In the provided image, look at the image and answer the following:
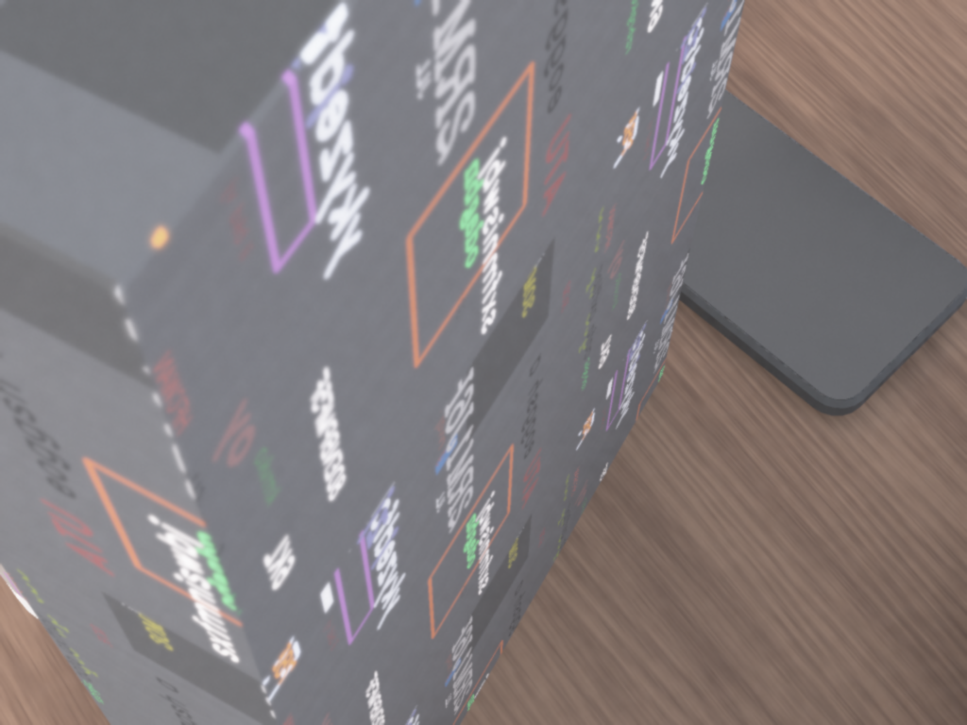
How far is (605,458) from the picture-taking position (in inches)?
17.50

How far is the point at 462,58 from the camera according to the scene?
0.621 feet

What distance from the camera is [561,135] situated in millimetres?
246

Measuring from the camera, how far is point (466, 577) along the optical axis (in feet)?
1.106

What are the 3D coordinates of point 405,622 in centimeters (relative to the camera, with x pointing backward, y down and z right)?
(-30.1, 5.1, -1.5)

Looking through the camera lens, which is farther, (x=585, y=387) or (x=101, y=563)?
(x=585, y=387)

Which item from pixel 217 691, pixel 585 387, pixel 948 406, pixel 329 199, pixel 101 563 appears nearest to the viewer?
pixel 329 199

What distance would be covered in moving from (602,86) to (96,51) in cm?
12.1

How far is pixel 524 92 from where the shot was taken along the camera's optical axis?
0.218 metres

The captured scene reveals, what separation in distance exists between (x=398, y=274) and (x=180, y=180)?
0.210 ft

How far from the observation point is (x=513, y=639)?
433 mm

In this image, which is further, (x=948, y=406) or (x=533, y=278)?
(x=948, y=406)

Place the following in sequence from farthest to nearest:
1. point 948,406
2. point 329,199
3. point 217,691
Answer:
point 948,406 > point 217,691 > point 329,199

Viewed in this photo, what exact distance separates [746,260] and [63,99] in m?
0.361

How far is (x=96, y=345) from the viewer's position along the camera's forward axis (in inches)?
5.93

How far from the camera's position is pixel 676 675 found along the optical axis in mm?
428

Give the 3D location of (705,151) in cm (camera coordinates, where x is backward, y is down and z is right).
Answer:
(-37.0, -5.1, 5.3)

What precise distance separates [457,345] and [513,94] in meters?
0.048

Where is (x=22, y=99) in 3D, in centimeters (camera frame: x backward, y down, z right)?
(-14.7, -2.5, -4.4)

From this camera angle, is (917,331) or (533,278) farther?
(917,331)

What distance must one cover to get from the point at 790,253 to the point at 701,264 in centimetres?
2.9

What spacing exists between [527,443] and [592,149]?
8.4cm

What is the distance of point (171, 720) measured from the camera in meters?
0.298
